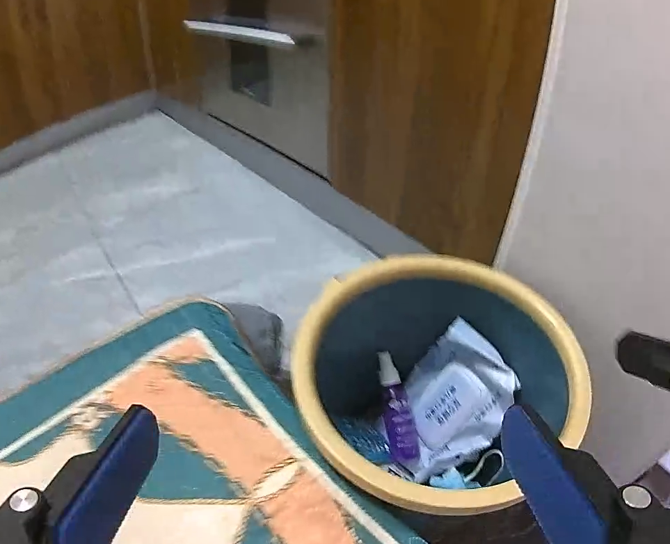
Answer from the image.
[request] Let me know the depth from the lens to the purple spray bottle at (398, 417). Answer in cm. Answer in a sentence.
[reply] The depth at the purple spray bottle at (398, 417) is 45.9 centimeters.
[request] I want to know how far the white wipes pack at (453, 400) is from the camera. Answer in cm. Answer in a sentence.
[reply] Along the camera's viewing axis, the white wipes pack at (453, 400) is 45.1 centimeters out.
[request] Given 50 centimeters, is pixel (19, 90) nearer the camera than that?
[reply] No.
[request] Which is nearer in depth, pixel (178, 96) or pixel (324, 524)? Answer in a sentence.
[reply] Of pixel (324, 524) and pixel (178, 96), the one nearer the lens is pixel (324, 524).
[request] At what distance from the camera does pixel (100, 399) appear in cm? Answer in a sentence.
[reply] Pixel (100, 399) appears at a camera distance of 32.7 centimeters.
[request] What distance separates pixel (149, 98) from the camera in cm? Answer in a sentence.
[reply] Pixel (149, 98) has a depth from the camera of 149.1 centimeters.
